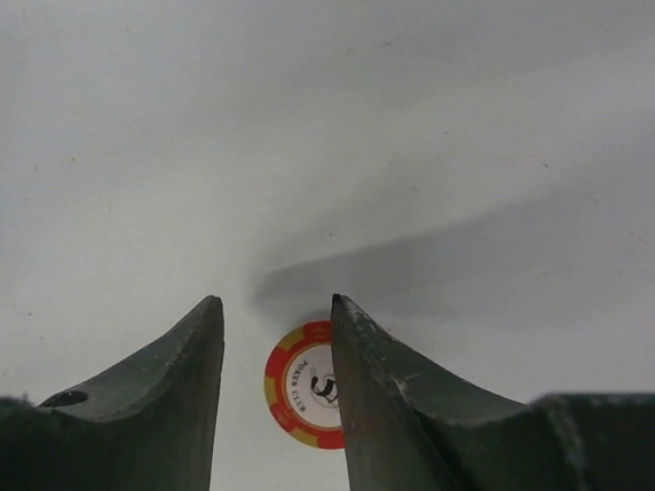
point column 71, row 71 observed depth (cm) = 16.2
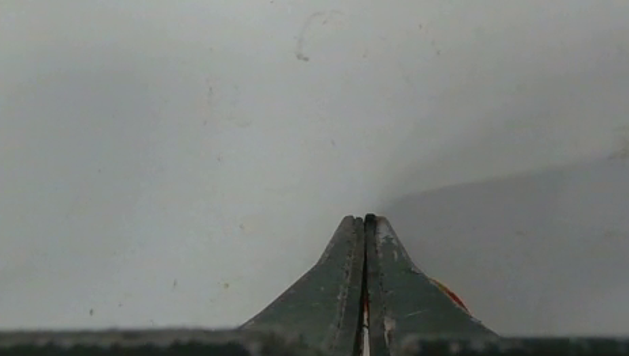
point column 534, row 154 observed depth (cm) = 14.6
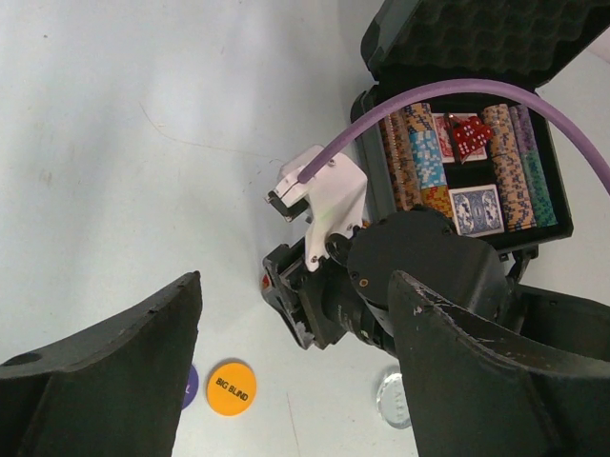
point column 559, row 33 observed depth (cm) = 51.3
